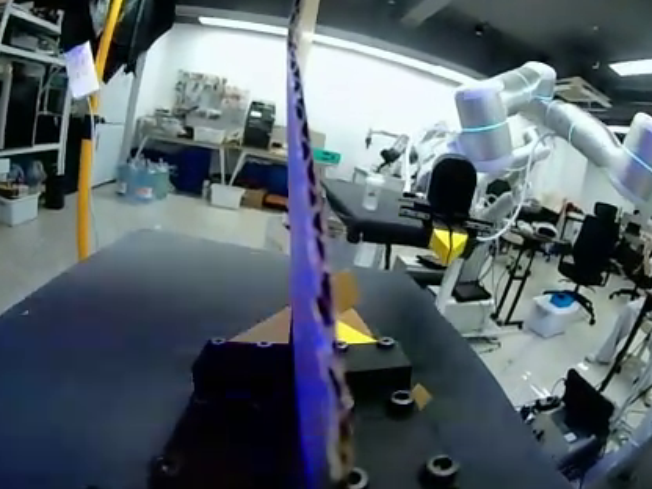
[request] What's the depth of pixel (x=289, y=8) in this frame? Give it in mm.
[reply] 3746 mm, roughly.
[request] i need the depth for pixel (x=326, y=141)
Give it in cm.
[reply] Its depth is about 472.0 cm.
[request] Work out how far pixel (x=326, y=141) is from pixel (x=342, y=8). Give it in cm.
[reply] Somewhere around 202.7 cm.
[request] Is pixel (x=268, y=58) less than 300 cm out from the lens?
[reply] No
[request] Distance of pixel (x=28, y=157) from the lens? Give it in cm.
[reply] Looks like 210.0 cm.
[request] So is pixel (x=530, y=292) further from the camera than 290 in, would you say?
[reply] No
